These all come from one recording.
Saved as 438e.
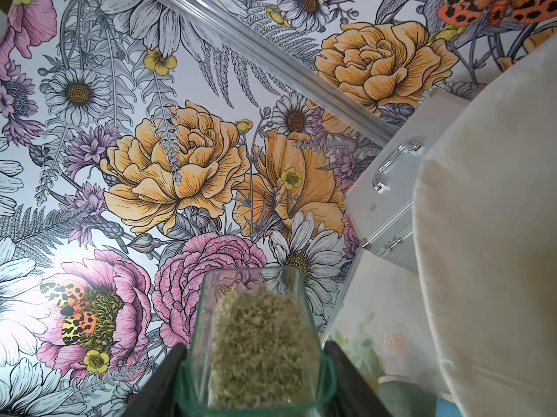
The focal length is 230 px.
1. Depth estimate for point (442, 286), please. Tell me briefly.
The estimated depth of point (442, 286) from the camera is 18.2cm.
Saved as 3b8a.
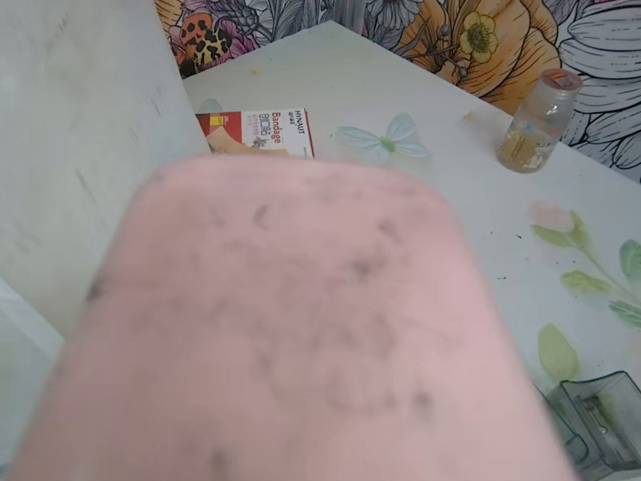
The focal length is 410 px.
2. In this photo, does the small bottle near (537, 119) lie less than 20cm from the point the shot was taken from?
nope
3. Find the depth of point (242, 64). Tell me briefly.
The z-distance from the camera to point (242, 64) is 64.5cm.
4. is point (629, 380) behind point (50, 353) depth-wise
yep
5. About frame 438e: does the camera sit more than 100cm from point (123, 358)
nope
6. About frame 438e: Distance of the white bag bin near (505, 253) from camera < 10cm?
nope
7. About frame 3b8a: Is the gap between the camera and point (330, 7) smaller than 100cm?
yep
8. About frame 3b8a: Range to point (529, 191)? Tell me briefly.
Point (529, 191) sits 49.9cm from the camera.
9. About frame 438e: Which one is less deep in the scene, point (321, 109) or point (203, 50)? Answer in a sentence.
When point (321, 109) and point (203, 50) are compared by distance to the camera, the closer is point (203, 50).
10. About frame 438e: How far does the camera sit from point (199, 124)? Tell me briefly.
The distance between the lens and point (199, 124) is 56.8cm.
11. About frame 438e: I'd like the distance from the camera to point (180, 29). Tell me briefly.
The camera's distance to point (180, 29) comes out to 54.1cm.
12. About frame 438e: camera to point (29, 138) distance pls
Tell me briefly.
The estimated depth of point (29, 138) from the camera is 45.9cm.
